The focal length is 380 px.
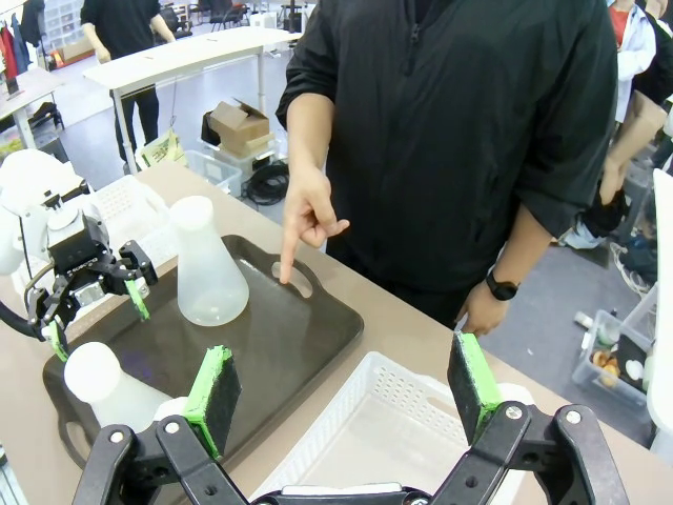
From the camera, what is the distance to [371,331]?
526 millimetres

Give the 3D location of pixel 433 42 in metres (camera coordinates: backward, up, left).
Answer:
(-0.390, 0.258, -0.113)

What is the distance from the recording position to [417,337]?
0.52 m

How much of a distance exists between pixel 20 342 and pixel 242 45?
1810 millimetres

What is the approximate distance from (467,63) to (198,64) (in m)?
1.60

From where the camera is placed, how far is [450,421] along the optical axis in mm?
389

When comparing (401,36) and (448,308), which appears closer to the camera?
(401,36)

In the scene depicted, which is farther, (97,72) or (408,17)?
(97,72)

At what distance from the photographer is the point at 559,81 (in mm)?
367

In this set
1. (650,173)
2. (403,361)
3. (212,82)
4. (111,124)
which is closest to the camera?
(403,361)

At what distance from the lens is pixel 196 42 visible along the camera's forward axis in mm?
1856

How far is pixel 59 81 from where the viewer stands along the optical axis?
1.53 m

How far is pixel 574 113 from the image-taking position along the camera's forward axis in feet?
1.23

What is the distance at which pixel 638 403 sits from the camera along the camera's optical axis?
1272 millimetres

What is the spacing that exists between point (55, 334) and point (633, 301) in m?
2.49

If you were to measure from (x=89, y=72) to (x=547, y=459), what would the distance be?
2287 mm

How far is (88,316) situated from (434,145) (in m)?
0.57

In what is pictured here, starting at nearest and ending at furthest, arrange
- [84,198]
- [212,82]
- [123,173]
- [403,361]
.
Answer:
[84,198]
[403,361]
[123,173]
[212,82]

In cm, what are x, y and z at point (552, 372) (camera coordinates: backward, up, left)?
(-147.1, -50.0, -96.1)

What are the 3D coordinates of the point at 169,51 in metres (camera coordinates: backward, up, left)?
(-1.734, 1.154, 0.922)

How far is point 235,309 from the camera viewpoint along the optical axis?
0.51 m

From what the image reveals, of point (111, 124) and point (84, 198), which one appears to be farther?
point (111, 124)

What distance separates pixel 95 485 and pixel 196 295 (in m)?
0.43
